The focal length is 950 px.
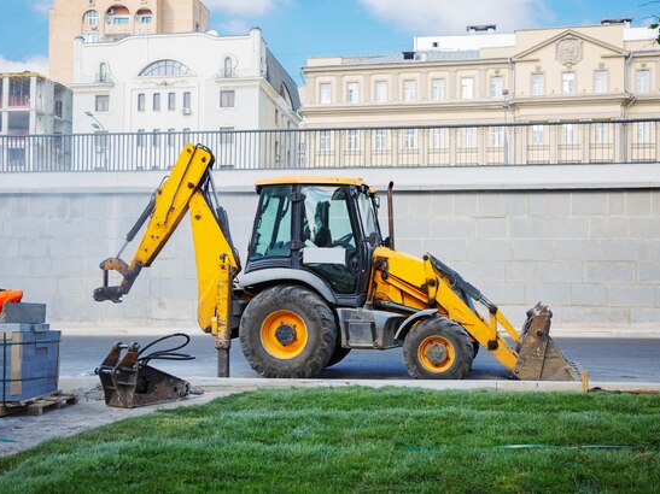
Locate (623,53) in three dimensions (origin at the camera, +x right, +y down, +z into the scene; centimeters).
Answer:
(2322, -1534, 7532)

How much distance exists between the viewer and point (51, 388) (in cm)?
1044

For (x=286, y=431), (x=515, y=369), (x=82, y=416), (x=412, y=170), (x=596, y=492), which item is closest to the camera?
(x=596, y=492)

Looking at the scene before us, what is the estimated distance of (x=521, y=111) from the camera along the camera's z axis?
7707 centimetres

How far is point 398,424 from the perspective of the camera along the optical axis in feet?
27.0

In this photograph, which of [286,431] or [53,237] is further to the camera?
[53,237]

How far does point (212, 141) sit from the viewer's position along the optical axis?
2544 centimetres

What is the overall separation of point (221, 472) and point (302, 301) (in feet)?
19.9

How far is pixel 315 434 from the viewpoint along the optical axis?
7.82m

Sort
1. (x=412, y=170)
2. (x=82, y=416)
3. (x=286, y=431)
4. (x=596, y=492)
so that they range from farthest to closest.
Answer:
(x=412, y=170) → (x=82, y=416) → (x=286, y=431) → (x=596, y=492)

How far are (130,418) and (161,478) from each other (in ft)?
9.44

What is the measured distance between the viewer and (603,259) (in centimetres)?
2238

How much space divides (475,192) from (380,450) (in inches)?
649

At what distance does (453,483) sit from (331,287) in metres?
6.73

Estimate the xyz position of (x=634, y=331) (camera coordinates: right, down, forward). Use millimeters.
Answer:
(6946, 1943, 21730)

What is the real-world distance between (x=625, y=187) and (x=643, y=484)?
1719 centimetres

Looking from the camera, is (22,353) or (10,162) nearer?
(22,353)

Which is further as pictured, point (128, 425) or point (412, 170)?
point (412, 170)

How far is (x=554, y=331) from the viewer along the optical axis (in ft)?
72.4

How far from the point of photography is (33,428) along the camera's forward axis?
28.8 ft

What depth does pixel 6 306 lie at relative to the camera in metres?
9.97

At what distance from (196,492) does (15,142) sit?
2203 centimetres

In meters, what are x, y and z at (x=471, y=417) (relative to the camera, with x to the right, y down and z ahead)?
(1.27, 1.54, 8.55)
